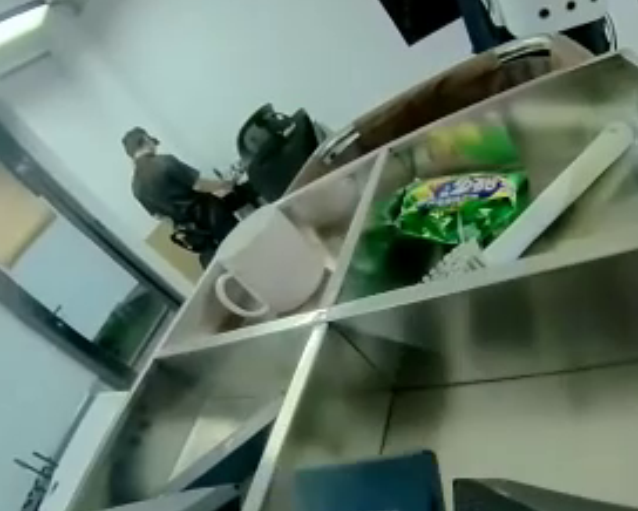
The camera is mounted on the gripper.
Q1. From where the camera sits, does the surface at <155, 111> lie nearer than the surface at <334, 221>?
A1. no

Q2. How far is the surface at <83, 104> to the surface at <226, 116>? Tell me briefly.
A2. Just about 1.22 meters.

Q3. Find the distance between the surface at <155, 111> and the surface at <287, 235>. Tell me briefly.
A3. Somewhere around 3.26 meters.

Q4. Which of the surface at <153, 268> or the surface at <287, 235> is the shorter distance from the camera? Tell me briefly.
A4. the surface at <287, 235>

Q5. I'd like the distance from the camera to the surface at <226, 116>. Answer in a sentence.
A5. I'd estimate 2.88 meters.

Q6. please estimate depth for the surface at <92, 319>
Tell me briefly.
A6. Around 2.49 meters.

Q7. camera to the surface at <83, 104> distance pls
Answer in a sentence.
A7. It's roughly 2.66 meters from the lens.

